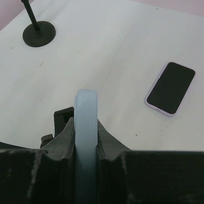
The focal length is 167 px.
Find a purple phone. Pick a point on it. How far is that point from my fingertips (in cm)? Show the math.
Where the fingertips would meet: at (86, 121), depth ≈ 14.9 cm
Purple phone: at (171, 88), depth ≈ 40.0 cm
Forward = object depth - fingertip depth = 40.0 - 14.9 = 25.1 cm
Right of the fingertips ≈ 20.3 cm
Down from the fingertips ≈ -5.2 cm
Distance = √(forward² + right² + down²) = √(25.1² + 20.3² + (-5.2)²) = 32.7 cm
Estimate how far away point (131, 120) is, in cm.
38.4
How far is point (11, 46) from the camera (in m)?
0.551
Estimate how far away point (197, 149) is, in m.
0.338
